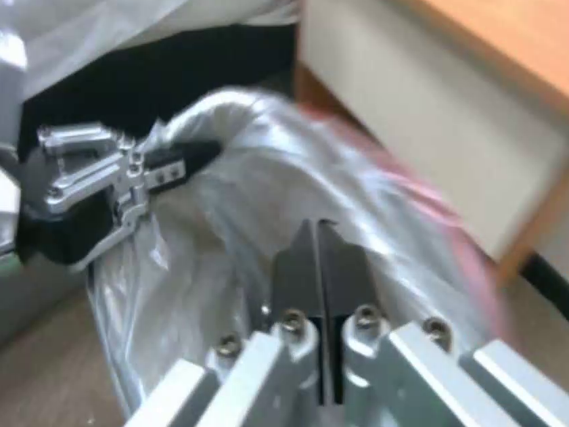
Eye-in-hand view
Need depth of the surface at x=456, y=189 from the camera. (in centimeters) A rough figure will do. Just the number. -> 38
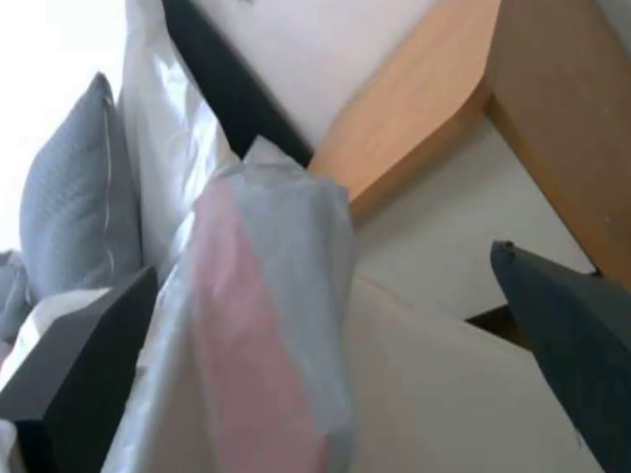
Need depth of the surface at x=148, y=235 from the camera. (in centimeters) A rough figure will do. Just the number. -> 75
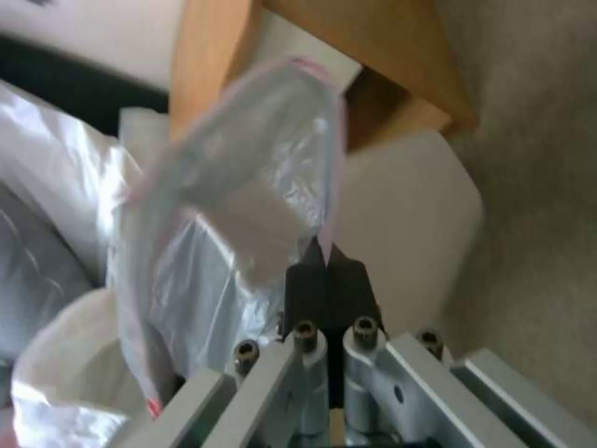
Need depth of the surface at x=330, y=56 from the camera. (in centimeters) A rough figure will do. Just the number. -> 38
